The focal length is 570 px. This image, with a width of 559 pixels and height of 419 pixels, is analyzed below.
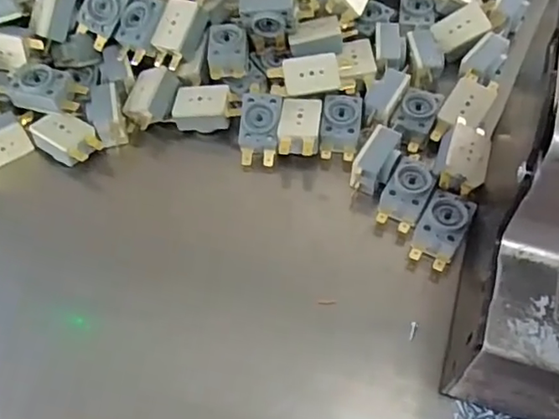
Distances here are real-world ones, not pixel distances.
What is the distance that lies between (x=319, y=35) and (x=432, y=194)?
0.476 ft

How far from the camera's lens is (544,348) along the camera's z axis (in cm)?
23.1

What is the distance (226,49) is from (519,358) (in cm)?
27.1

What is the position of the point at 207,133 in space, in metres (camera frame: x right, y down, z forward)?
(-0.051, -0.054, 0.406)

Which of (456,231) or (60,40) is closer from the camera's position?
(456,231)

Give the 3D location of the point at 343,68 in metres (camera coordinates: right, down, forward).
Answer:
(0.045, -0.099, 0.401)

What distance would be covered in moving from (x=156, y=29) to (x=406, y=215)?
0.218 metres

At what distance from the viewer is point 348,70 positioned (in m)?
0.401

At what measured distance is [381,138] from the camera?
0.365m

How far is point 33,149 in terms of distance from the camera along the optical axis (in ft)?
1.324

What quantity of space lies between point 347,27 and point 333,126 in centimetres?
8.3

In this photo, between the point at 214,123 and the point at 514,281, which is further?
the point at 214,123

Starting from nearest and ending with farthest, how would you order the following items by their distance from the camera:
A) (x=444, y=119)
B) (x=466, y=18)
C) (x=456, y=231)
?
1. (x=456, y=231)
2. (x=444, y=119)
3. (x=466, y=18)

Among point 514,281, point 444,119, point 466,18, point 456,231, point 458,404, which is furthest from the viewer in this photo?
point 466,18

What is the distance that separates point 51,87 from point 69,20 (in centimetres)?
5.9

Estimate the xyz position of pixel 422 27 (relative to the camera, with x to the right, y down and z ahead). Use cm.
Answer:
(10.7, -13.6, 42.5)

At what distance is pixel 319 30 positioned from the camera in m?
0.409

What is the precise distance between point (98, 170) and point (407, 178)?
21.7cm

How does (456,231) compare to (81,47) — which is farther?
(81,47)

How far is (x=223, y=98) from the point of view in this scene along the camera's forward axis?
396 millimetres

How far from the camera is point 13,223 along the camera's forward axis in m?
0.404

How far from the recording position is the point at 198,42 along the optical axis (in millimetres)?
410

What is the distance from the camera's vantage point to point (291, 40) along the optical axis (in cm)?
40.5
